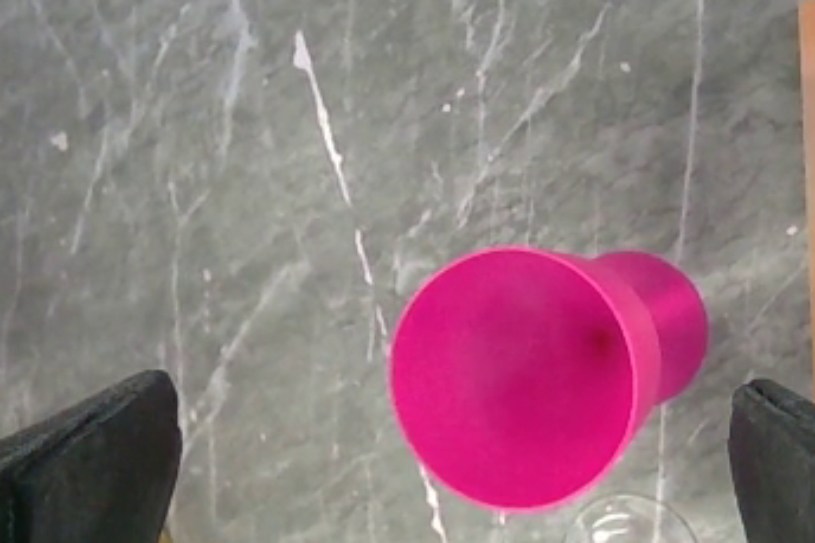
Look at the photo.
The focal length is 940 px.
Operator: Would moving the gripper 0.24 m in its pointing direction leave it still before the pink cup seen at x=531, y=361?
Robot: no
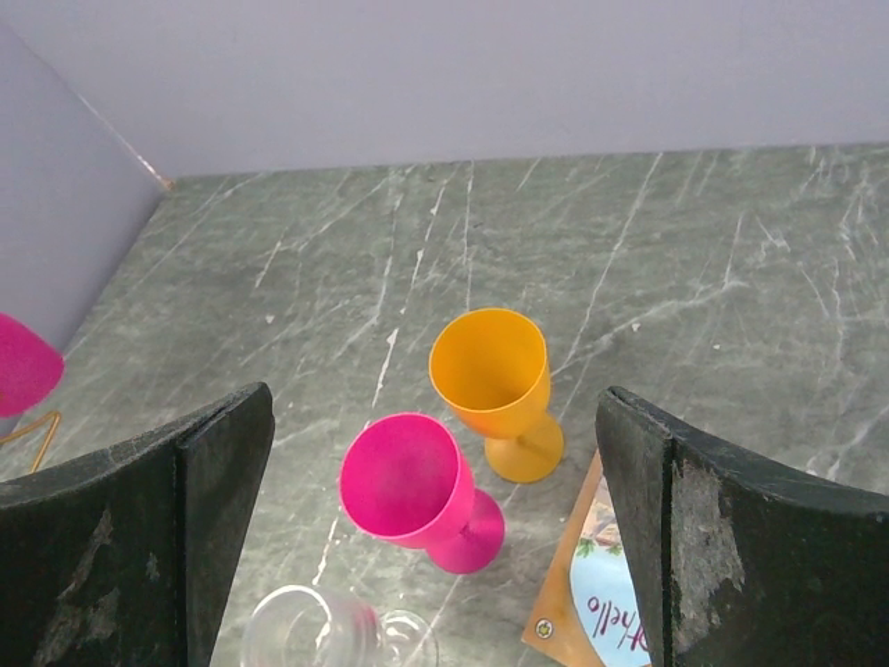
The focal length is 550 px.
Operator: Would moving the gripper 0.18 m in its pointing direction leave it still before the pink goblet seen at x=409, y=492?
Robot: no
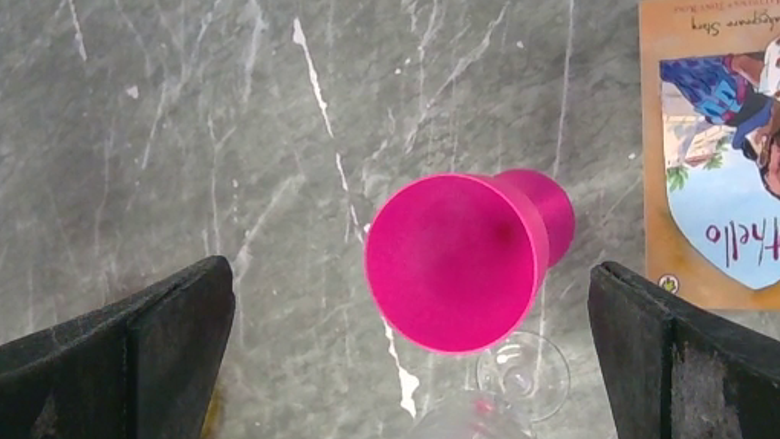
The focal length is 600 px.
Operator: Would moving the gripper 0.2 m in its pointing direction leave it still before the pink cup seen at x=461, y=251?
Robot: no
